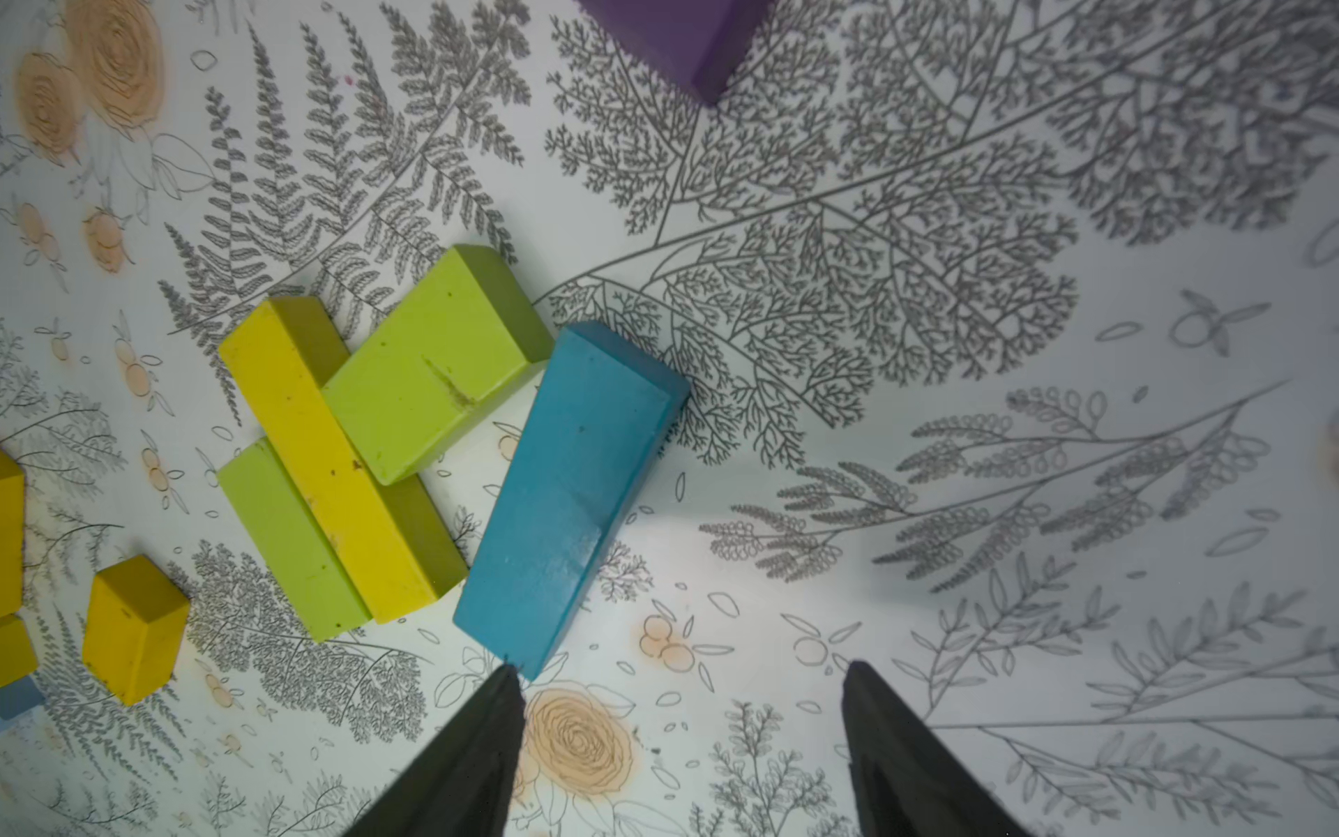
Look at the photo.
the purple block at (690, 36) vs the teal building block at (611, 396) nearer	purple block
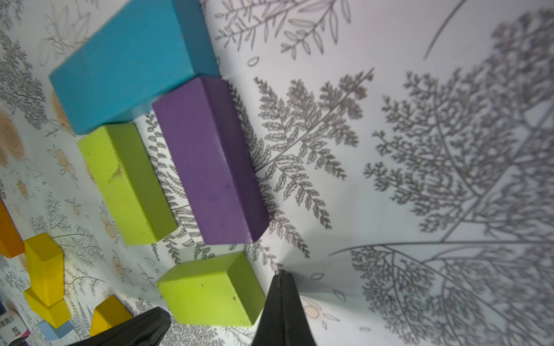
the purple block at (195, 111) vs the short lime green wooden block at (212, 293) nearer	purple block
